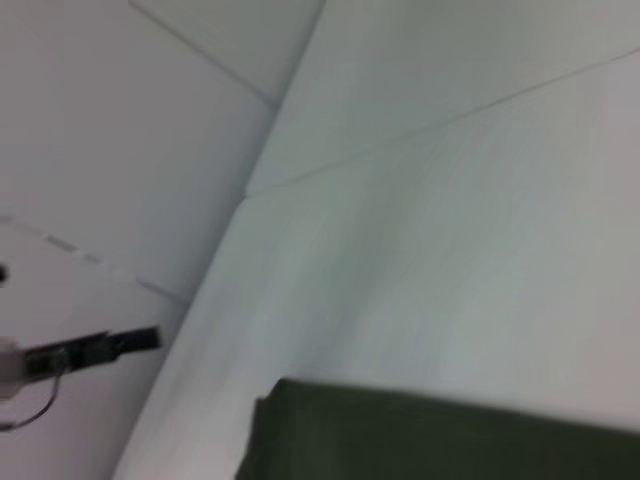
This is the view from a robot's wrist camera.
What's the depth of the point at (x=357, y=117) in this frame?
Close to 81.4 cm.

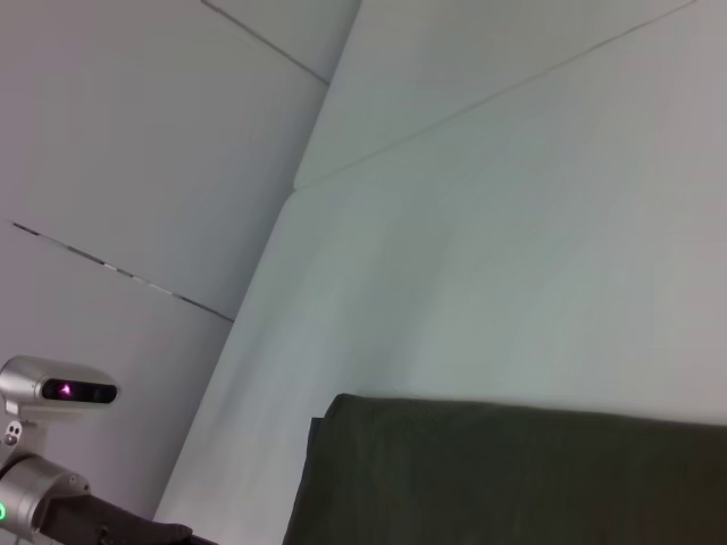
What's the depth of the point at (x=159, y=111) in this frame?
Close to 101.1 cm.

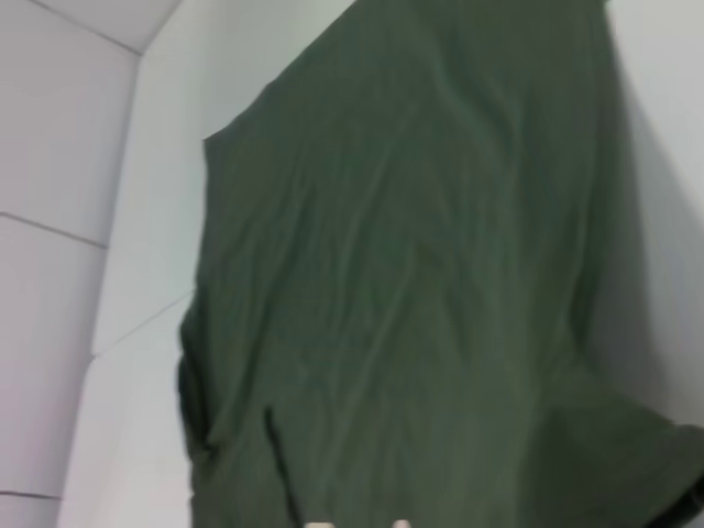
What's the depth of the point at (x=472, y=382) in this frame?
Close to 38.4 cm.

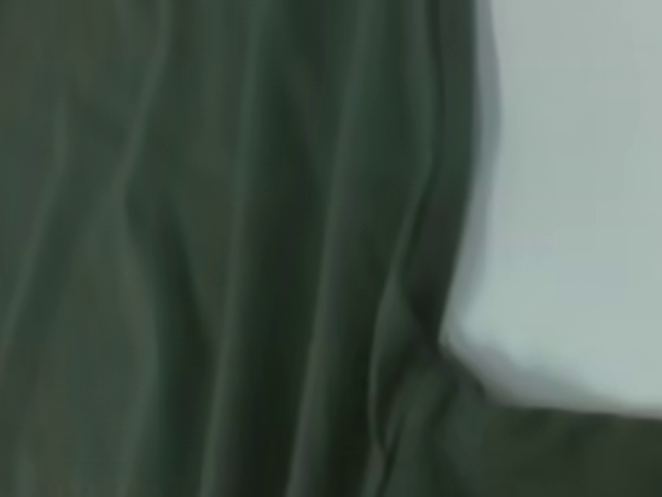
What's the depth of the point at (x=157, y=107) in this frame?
Close to 36.5 cm.

